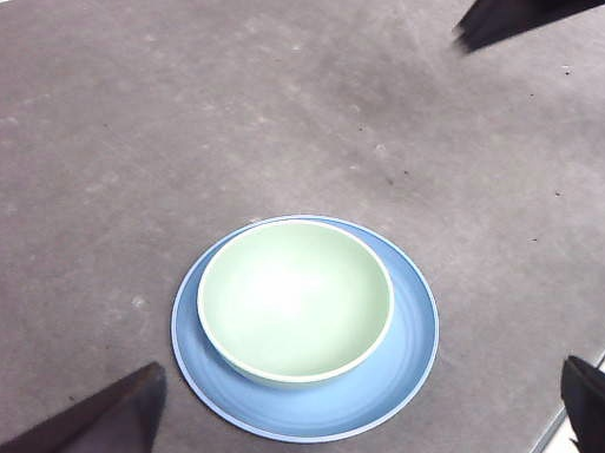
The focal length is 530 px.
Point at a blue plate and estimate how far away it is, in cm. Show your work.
Location: (337, 409)
Edge pixels: (171, 329), (438, 329)
Size in pixels = 438 - 171 = 267 px
Actual size: about 20.4 cm
Depth = focal length * actual size / size in pixels = 530 * 20.4 / 267 = 40.5 cm
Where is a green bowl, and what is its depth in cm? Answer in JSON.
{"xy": [295, 295], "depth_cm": 43.9}
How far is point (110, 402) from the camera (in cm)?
10.1
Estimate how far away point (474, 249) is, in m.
0.50
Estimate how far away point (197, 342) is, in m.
0.40
